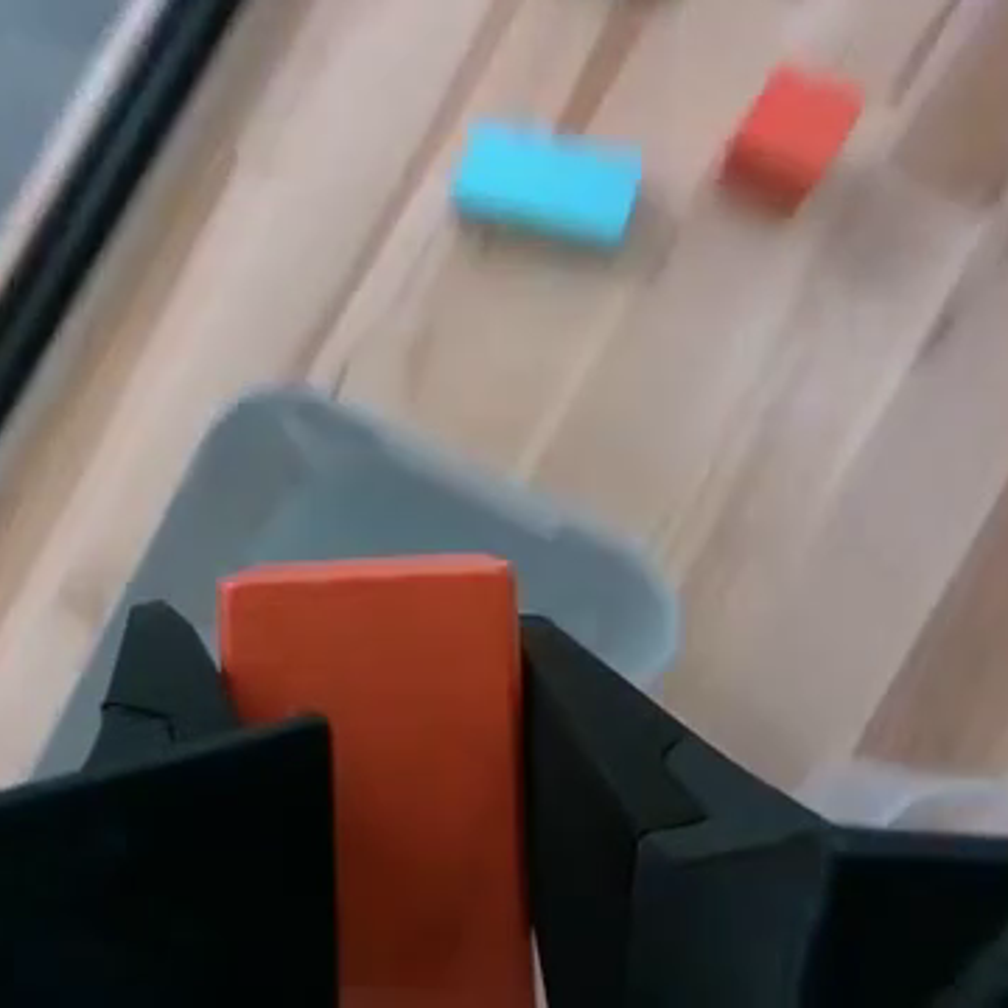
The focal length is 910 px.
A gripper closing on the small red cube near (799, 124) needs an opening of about 0.030 m.
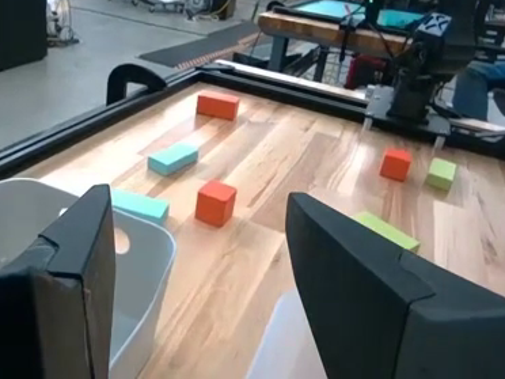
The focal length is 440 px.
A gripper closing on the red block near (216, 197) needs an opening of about 0.036 m.
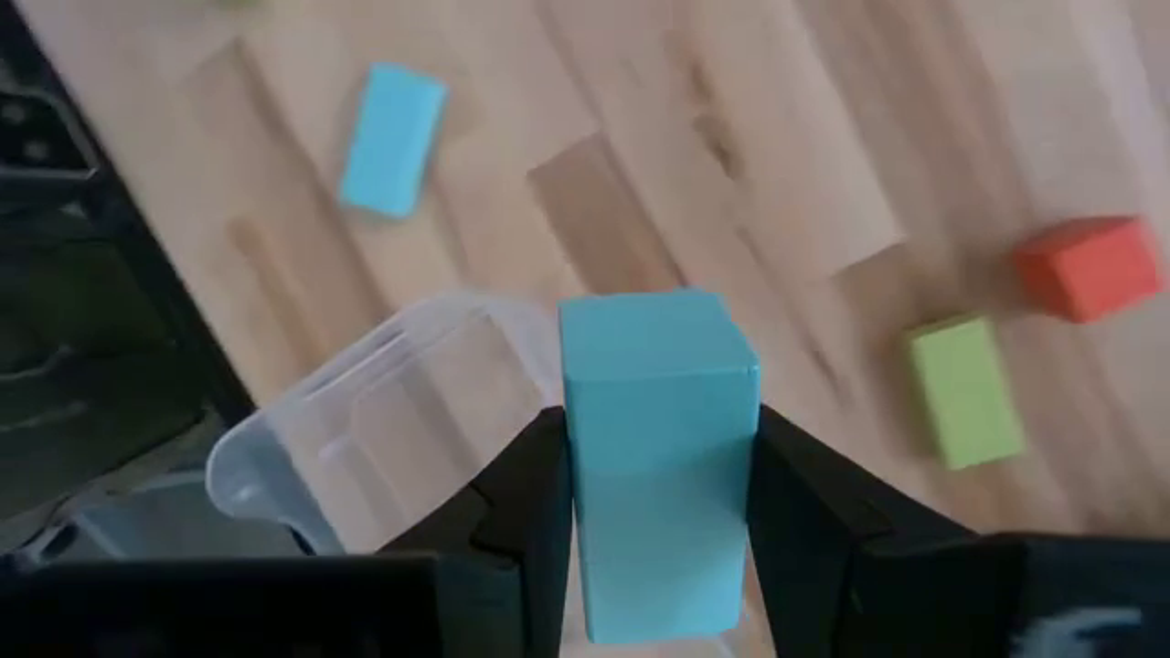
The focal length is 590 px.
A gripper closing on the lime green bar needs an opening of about 0.032 m.
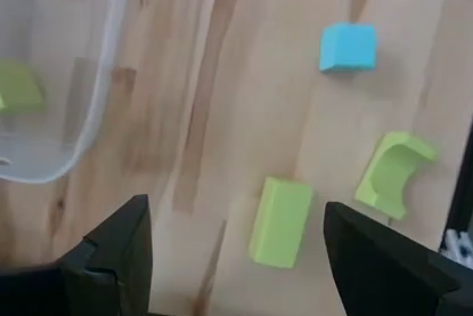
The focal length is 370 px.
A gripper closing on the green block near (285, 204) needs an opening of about 0.035 m.
